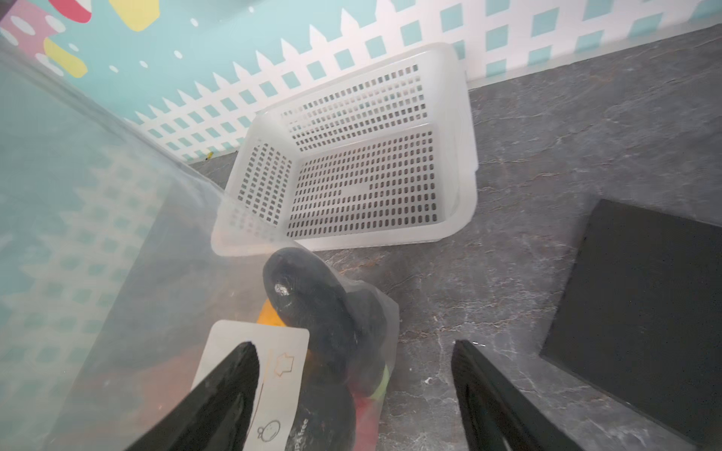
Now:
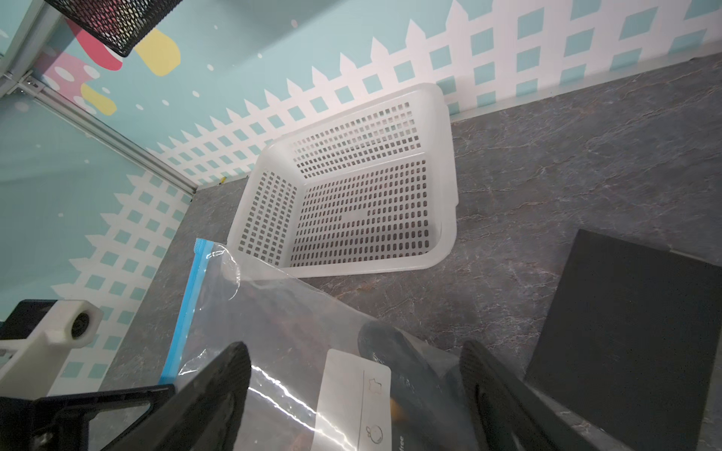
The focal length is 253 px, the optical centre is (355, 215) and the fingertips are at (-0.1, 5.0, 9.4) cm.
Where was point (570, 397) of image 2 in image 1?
[589, 372]
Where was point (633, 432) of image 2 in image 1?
[660, 405]
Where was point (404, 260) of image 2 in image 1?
[412, 233]
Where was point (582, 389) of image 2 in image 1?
[604, 363]
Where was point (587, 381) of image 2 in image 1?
[610, 354]
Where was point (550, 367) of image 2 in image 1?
[568, 342]
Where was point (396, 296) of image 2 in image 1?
[402, 272]
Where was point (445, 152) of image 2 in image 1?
[457, 120]
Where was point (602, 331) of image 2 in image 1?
[627, 303]
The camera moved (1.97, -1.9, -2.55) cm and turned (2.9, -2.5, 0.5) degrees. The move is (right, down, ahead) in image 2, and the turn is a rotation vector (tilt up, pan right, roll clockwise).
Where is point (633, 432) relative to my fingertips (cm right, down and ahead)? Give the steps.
Same point in image 1: (660, 405)
Lens distortion: small
With the camera's turn undone = (660, 405) rotated by (-2.9, 2.5, -0.5) degrees = (705, 435)
Shift in x = 705 - 633 = 72 px
Pixels from centre = 705 - 355 = 350 px
Depth = (focal length * move right - pixels from centre * move ahead) / shift = (253 * 1.97 - 350 * (-2.55)) / 72 = (498.41 - (-892.5)) / 72 = 1390.91 / 72 = 19.3 cm
Right of the camera ≈ 21.3 cm
Down from the camera ≈ 15.5 cm
From the fingertips = (right, down, depth) - fingertips = (21.3, 15.5, 19.3) - (-0.1, 5.0, 9.4) = (21.4, 10.5, 9.9) cm
Between the fingers? no
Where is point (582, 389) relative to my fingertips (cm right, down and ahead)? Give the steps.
Same point in image 1: (604, 363)
Lens distortion: small
With the camera's turn undone = (604, 363) rotated by (-2.9, 2.5, -0.5) degrees = (637, 386)
Shift in x = 637 - 582 = 55 px
Pixels from centre = 637 - 355 = 282 px
Depth = (focal length * move right - pixels from centre * move ahead) / shift = (253 * 1.97 - 282 * (-2.55)) / 55 = (498.41 - (-719.1)) / 55 = 1217.51 / 55 = 22.1 cm
Right of the camera ≈ 19.9 cm
Down from the camera ≈ 14.3 cm
From the fingertips = (right, down, depth) - fingertips = (19.9, 14.3, 22.1) - (-0.1, 5.0, 9.4) = (20.0, 9.3, 12.7) cm
Between the fingers? no
